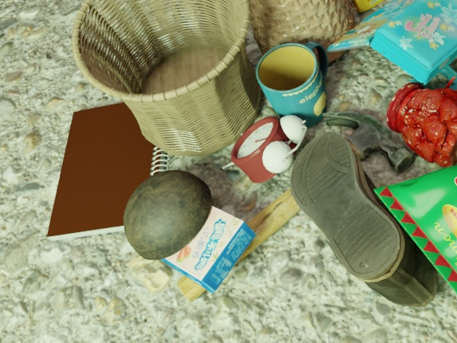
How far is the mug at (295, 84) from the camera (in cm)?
100.0
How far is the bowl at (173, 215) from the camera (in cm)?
92.2
